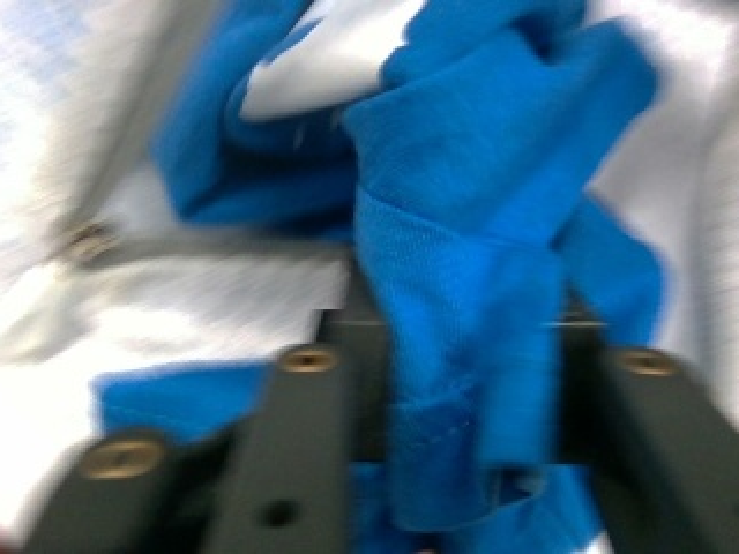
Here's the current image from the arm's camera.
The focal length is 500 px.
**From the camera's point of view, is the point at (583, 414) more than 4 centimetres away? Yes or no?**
yes

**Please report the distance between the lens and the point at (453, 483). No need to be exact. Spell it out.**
seven centimetres

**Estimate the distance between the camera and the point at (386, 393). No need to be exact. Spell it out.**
eight centimetres

